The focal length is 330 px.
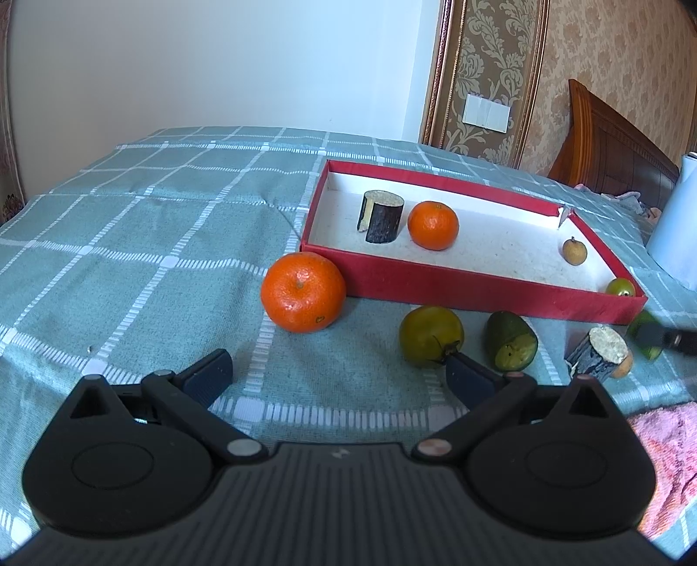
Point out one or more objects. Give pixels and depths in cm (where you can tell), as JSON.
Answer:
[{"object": "checked tablecloth", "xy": [131, 244], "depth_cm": 22.7}, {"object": "red tray", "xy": [479, 292], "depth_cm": 19.6}, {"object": "wooden headboard", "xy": [610, 139]}]

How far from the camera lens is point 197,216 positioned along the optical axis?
0.273m

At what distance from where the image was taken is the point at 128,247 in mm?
223

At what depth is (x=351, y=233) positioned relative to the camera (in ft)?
0.894

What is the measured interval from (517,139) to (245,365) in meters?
1.069

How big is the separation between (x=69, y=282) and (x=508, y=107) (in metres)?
1.080

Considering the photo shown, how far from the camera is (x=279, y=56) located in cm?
67.8

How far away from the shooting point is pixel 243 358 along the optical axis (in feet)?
0.517

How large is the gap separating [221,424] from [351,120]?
2.900 ft

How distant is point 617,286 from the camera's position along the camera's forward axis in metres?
0.216

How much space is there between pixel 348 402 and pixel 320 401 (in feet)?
0.043

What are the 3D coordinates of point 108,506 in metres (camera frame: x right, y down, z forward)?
(-0.040, 0.040, 0.034)

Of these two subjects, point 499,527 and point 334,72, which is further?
point 334,72

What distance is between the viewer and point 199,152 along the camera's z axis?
43.4 centimetres

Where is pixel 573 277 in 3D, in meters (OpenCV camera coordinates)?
(0.237, 0.002, 0.269)

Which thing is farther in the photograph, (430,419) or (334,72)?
(334,72)

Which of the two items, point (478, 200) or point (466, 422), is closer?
point (466, 422)

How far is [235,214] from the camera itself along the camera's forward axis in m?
0.282
